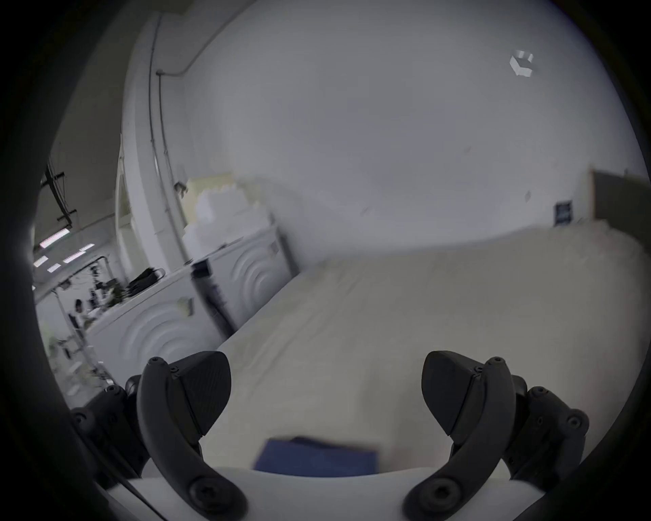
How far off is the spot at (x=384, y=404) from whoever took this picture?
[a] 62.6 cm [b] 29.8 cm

[b] 29.8 cm

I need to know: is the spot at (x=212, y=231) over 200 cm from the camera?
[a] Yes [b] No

[b] No

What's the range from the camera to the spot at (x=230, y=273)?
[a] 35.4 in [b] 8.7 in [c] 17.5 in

[a] 35.4 in

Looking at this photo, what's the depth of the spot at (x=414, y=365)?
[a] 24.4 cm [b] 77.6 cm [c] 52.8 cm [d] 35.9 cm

[d] 35.9 cm

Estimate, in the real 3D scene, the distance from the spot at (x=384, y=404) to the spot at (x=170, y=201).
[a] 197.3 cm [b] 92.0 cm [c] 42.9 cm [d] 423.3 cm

[a] 197.3 cm

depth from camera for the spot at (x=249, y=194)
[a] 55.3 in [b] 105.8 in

[a] 55.3 in

